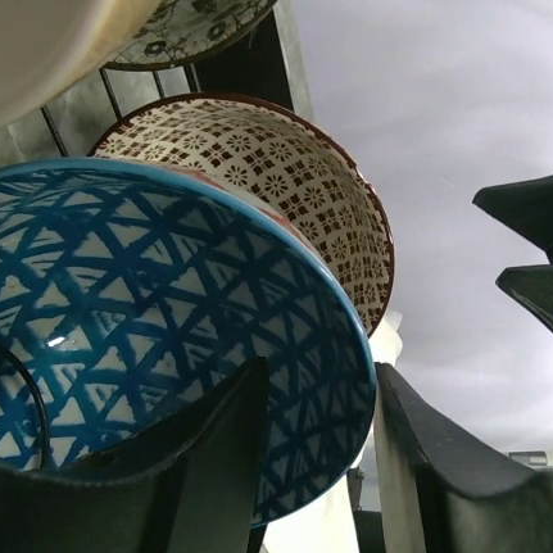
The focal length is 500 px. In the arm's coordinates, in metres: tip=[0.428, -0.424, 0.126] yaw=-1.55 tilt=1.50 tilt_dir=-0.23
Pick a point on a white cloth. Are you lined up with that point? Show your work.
White cloth: pixel (311, 544)
Going straight down, the gripper lands at: (319, 370)
Gap right in the image ≈ 0.319 m
Gap up in the image ≈ -0.049 m
Image right, in the arm's axes = (cos(yaw), sin(yaw)) = (cos(-1.55), sin(-1.55)) = (0.021, -1.000)
Image up, in the arm's axes = (-sin(yaw), cos(yaw)) = (1.000, 0.021)
Move = gap right × image right + gap up × image up = 0.319 × (0.021, -1.000) + (-0.049) × (1.000, 0.021) = (-0.042, -0.320) m
Target = tip + move = (0.428, -0.424) + (-0.042, -0.320) = (0.386, -0.744) m
Distance to move = √((-0.042)² + (-0.320)²) = 0.323 m
Lined up (within 0.02 m)? 0.323 ≥ 0.02, so no
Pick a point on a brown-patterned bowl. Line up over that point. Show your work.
Brown-patterned bowl: pixel (248, 141)
Going straight down, the gripper lands at: (319, 370)
Gap right in the image ≈ -0.016 m
Gap up in the image ≈ 0.079 m
Image right, in the arm's axes = (cos(yaw), sin(yaw)) = (cos(-1.55), sin(-1.55)) = (0.021, -1.000)
Image up, in the arm's axes = (-sin(yaw), cos(yaw)) = (1.000, 0.021)
Move = gap right × image right + gap up × image up = -0.016 × (0.021, -1.000) + 0.079 × (1.000, 0.021) = (0.079, 0.018) m
Target = tip + move = (0.428, -0.424) + (0.079, 0.018) = (0.507, -0.406) m
Distance to move = √(0.079² + 0.018²) = 0.081 m
Lined up already (within 0.02 m)? 0.081 ≥ 0.02, so no
